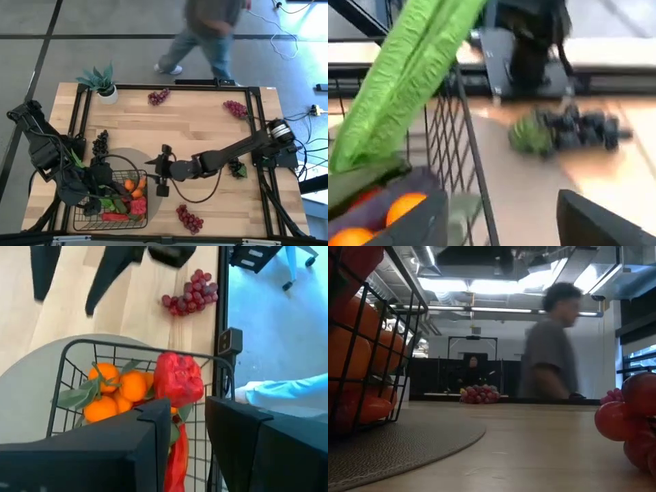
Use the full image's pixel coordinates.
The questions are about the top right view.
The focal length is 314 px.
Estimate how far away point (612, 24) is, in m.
2.75
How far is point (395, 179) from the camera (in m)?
0.31
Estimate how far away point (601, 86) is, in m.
0.50
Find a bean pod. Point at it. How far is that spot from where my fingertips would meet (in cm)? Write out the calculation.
Where the fingertips would meet: pixel (498, 211), depth ≈ 10.9 cm
Bean pod: pixel (415, 75), depth ≈ 30.5 cm
Forward = object depth − fingertip depth = 30.5 − 10.9 = 19.6 cm
Right of the fingertips ≈ -6.2 cm
Down from the fingertips ≈ -9.8 cm
Straight-line distance = √(forward² + right² + down²) = √(19.6² + (-6.2)² + (-9.8)²) = 22.8 cm
